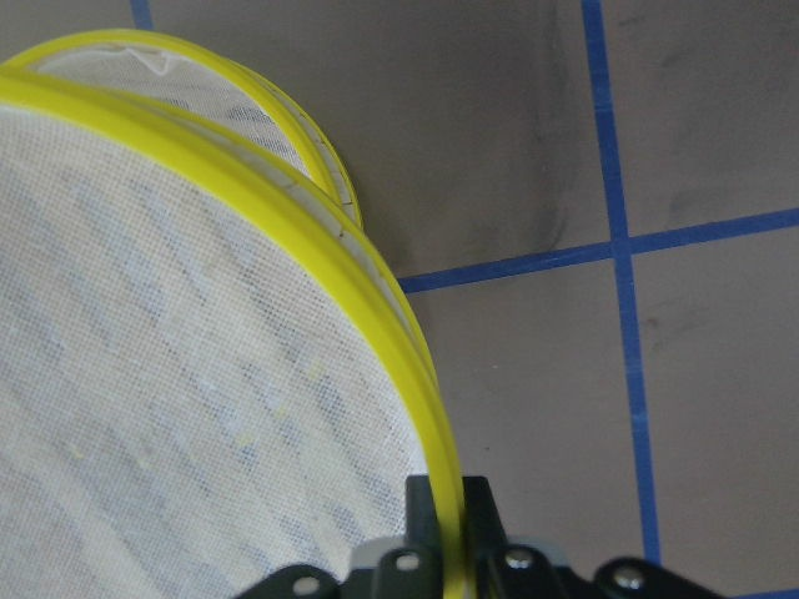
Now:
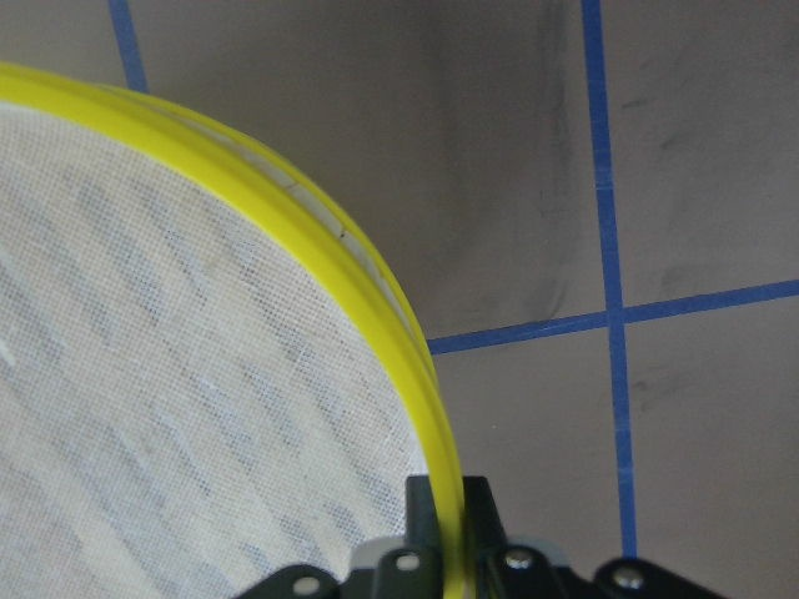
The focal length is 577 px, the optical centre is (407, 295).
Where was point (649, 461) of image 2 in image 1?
[666, 407]
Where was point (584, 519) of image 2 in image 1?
[597, 471]
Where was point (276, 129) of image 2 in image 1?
[272, 60]
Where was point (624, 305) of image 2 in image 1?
[631, 234]
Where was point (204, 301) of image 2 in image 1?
moved
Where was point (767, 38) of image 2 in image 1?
out of view
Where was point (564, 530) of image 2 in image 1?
[576, 483]
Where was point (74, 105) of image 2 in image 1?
moved
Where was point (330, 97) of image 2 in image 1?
[323, 27]
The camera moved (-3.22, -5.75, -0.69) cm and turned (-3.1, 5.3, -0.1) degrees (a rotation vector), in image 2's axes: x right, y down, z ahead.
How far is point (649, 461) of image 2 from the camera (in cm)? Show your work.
Same point in image 1: (666, 407)
Lens distortion: small
Without the rotation = (666, 407) rotated by (3.1, -5.3, 0.1) degrees = (602, 372)
Shift in y = 372 - 461 = -89 px
Pixels from centre = 372 - 295 = 77 px
Depth = (focal length × move down - pixels from centre × move ahead) / shift = (577 × (-5.75) - 77 × (-0.69)) / (-89) = (-3317.75 - (-53.13)) / (-89) = -3264.62 / (-89) = 36.7 cm
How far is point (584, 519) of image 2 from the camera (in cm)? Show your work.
Same point in image 1: (597, 471)
Lens distortion: small
Without the rotation = (597, 471) rotated by (3.1, -5.3, 0.1) degrees = (537, 434)
Shift in y = 434 - 519 = -85 px
Pixels from centre = 434 - 295 = 139 px
Depth = (focal length × move down - pixels from centre × move ahead) / shift = (577 × (-5.75) - 139 × (-0.69)) / (-85) = (-3317.75 - (-95.91)) / (-85) = -3221.84 / (-85) = 37.9 cm
